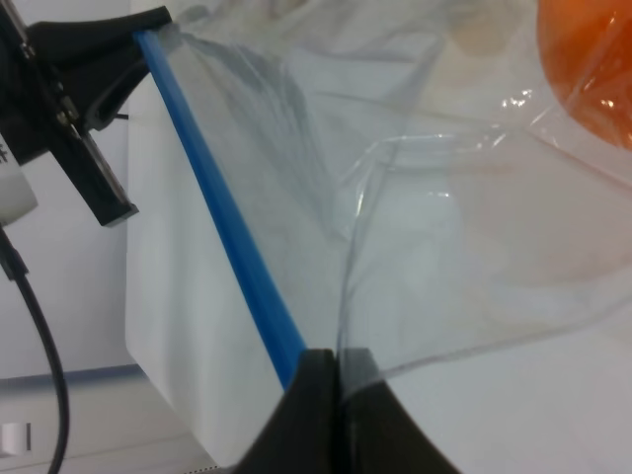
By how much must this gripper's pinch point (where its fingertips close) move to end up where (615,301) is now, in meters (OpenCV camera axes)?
(0.113, -0.007, 0.116)

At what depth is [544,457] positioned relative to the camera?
0.862 ft

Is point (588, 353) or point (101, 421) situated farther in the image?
point (101, 421)

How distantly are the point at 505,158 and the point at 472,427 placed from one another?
13.2 cm

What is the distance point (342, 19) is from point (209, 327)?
0.319 m

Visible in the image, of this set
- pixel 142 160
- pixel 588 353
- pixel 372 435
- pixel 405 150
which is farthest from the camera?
pixel 142 160

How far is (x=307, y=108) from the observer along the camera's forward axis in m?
0.419

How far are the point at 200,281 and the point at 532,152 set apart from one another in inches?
15.62

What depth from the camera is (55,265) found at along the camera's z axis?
2.553 feet

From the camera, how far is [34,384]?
80.0cm

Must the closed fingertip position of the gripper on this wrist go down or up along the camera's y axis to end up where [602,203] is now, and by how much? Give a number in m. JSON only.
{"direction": "up", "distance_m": 0.046}

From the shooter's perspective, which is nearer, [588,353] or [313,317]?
[588,353]

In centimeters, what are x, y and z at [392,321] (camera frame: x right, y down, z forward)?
(4.5, 4.7, 34.6)

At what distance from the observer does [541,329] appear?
0.863ft

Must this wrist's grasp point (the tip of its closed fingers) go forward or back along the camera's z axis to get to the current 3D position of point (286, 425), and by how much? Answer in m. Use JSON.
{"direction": "back", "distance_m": 0.032}

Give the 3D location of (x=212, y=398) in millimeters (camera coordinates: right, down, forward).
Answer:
(-98, 151, 574)

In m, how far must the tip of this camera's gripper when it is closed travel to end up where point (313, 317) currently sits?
0.294

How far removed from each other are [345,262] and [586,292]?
0.165m

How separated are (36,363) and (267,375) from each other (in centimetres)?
45.7

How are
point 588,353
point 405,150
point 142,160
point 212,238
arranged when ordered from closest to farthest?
1. point 588,353
2. point 405,150
3. point 212,238
4. point 142,160

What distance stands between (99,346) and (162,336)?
0.617 feet

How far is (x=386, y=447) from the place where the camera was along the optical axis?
82mm

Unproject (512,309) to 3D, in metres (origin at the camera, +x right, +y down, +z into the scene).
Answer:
(0.091, 0.032, 0.276)

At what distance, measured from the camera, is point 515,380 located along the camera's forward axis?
273mm

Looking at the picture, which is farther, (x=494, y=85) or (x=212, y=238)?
(x=212, y=238)

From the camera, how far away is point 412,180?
33.5cm

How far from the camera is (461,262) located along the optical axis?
30.3 centimetres
